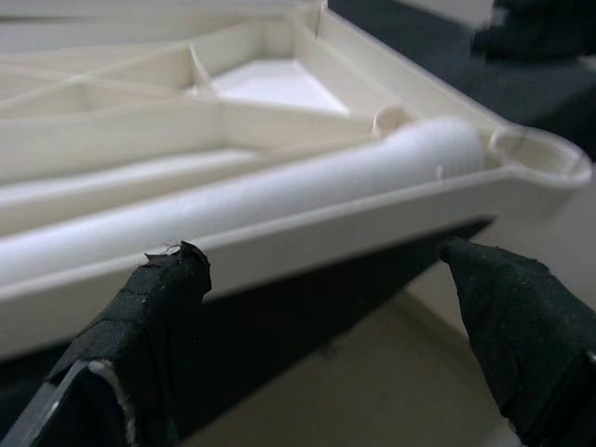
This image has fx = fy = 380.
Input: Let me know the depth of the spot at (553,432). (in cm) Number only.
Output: 6.5
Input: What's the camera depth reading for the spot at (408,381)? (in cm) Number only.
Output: 84.7
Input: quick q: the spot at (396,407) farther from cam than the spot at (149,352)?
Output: Yes
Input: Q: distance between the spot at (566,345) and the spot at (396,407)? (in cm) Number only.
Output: 88.1
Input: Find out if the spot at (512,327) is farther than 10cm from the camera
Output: No
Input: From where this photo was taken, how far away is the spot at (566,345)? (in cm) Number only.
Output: 6.2
